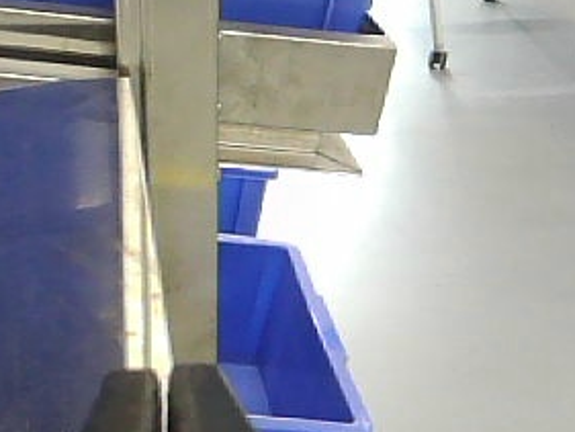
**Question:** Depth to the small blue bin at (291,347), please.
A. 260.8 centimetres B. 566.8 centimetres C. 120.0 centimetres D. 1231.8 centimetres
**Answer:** C

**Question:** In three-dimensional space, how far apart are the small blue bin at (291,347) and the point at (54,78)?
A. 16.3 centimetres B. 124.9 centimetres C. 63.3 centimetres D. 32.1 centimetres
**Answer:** C

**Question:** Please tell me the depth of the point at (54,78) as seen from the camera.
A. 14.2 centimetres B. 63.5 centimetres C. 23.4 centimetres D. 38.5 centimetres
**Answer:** B

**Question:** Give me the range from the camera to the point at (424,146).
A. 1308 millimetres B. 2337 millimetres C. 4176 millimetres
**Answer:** B

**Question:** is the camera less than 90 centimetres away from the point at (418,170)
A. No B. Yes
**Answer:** A

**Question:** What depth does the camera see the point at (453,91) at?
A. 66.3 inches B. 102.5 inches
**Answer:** B

